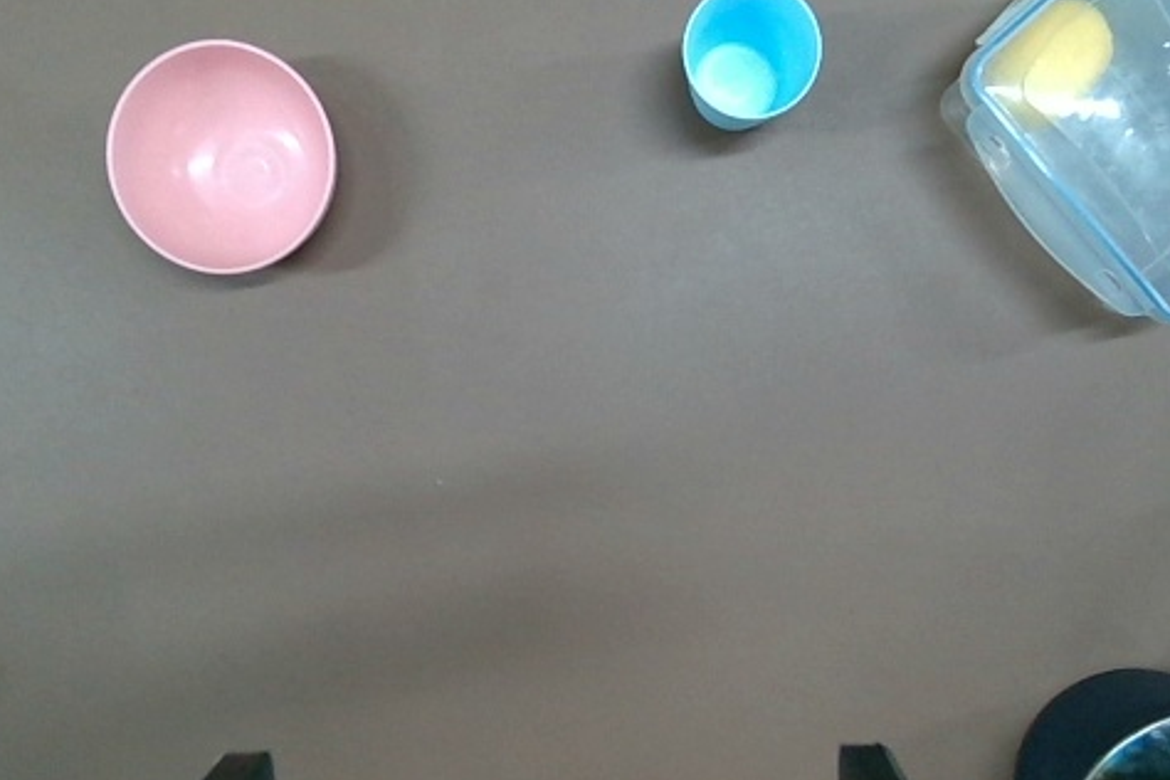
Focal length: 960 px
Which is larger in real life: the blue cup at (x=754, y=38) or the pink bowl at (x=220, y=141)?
The pink bowl.
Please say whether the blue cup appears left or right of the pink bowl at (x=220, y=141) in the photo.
Right.
